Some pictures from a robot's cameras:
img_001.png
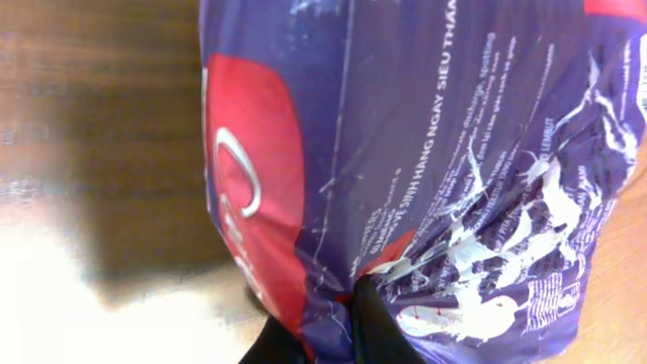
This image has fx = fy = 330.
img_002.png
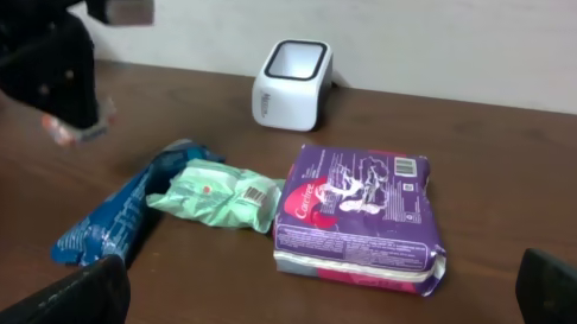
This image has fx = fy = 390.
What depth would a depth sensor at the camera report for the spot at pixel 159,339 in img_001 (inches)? 4.1
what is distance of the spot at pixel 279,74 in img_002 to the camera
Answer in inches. 19.8
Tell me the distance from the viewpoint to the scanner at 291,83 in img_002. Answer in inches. 18.7
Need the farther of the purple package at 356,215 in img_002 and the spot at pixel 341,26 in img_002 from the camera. spot at pixel 341,26 in img_002
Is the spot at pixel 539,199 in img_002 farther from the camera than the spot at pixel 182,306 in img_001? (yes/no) yes
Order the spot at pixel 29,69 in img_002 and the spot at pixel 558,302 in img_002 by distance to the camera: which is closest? spot at pixel 558,302 in img_002
